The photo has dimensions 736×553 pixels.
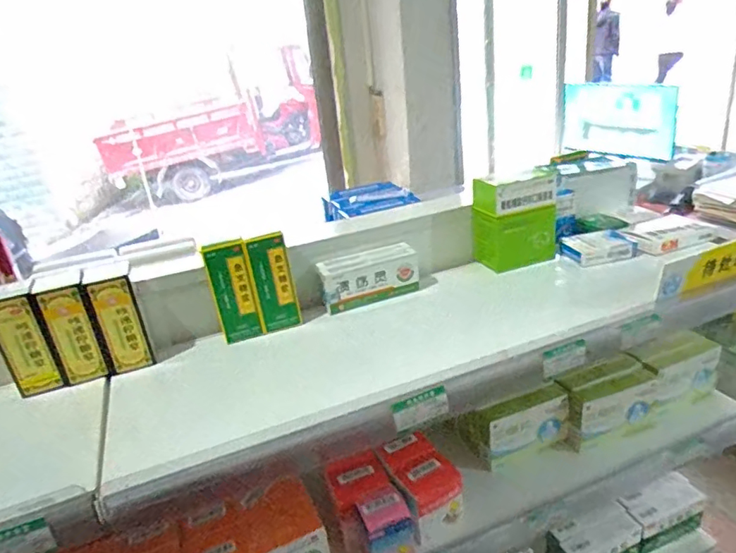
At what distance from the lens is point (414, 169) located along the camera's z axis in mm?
2116

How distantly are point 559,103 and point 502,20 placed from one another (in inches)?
18.81

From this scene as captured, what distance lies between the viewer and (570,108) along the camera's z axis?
2.34 metres

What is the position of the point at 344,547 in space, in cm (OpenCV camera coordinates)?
(-2.8, 32.3, 63.6)

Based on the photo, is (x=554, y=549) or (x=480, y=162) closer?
(x=554, y=549)

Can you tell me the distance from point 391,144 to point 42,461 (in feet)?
5.93

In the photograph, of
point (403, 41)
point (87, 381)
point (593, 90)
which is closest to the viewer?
point (87, 381)

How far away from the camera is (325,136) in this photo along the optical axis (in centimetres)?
237.1

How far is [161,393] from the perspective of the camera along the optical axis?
635 millimetres

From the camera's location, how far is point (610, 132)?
227.6cm

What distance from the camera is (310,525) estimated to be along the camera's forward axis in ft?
1.93

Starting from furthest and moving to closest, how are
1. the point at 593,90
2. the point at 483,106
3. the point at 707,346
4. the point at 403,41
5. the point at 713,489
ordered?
the point at 483,106 > the point at 593,90 > the point at 403,41 > the point at 713,489 > the point at 707,346

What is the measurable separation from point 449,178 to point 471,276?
4.650ft

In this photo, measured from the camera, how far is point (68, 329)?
59.8cm

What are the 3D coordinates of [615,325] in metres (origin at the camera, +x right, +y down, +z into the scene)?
(0.289, 0.057, 0.622)

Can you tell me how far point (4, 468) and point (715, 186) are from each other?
2.02m

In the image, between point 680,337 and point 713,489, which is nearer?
point 680,337

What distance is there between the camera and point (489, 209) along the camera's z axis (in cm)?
76.1

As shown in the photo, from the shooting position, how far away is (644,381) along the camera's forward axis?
0.77 metres

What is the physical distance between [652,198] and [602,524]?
152.7 centimetres

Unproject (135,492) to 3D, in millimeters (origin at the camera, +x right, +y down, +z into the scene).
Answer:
(-204, 190, 468)

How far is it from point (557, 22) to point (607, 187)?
2017 millimetres

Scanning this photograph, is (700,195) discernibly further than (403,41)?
No
